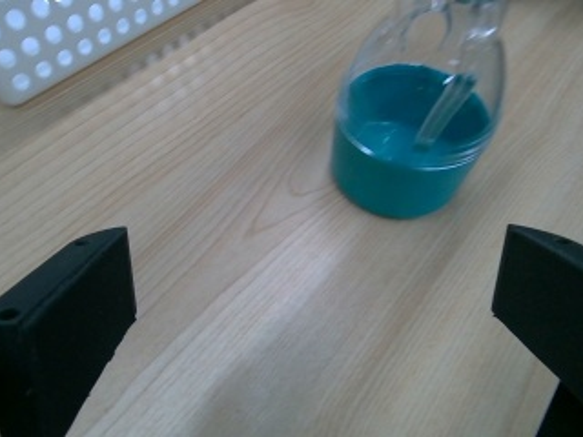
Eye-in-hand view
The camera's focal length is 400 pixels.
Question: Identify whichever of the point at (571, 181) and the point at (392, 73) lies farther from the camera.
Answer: The point at (571, 181).

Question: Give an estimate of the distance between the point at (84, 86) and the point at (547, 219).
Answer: 0.262 m.

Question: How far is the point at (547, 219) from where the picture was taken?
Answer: 0.190 m.

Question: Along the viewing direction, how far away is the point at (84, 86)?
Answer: 0.233 m.

